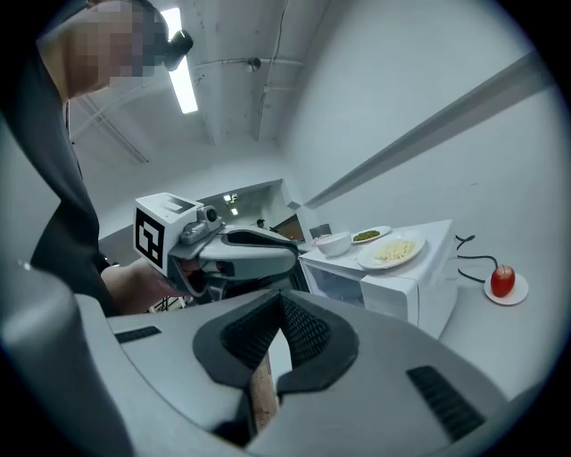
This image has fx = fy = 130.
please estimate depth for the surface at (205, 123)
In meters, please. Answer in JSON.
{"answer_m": 1.828}

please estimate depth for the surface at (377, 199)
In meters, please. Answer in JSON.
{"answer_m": 1.253}

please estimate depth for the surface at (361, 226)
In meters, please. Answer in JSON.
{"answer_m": 1.593}

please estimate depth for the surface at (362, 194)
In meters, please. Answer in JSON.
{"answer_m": 1.422}

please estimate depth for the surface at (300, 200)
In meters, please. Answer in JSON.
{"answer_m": 2.644}

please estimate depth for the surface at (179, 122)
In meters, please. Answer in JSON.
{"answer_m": 1.659}

